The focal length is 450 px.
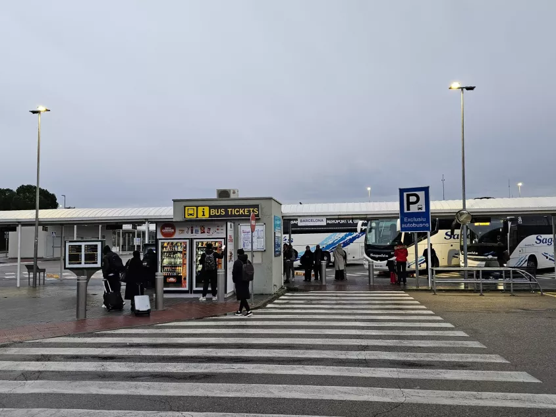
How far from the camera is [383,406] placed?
202 inches

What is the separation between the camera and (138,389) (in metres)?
5.76

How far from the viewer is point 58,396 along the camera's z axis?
219 inches

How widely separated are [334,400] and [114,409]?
251cm

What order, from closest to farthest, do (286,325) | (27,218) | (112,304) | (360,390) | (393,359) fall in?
(360,390), (393,359), (286,325), (112,304), (27,218)

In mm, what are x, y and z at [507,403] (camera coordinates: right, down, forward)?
(2629, 2235, 5222)

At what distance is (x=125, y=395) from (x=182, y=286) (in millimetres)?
9796

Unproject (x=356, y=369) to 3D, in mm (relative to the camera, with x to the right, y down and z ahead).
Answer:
(1146, 2344, 6609)

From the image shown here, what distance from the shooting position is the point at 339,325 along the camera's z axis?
10132 millimetres

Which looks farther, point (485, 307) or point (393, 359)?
point (485, 307)

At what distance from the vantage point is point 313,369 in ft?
21.5

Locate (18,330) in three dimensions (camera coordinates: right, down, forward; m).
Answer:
(-5.66, 2.66, 9.76)

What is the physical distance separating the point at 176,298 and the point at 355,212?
12.0 metres

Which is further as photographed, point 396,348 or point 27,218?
point 27,218

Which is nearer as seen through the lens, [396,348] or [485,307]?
[396,348]

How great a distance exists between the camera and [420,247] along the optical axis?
2543 centimetres

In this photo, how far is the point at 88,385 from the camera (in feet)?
19.5

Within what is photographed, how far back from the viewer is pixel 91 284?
2088cm

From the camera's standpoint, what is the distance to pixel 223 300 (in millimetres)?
13943

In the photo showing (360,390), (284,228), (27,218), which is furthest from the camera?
(284,228)

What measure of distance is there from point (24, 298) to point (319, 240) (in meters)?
20.4

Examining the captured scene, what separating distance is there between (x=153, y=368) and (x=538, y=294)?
14.5 m

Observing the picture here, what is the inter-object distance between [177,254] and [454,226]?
16711 millimetres
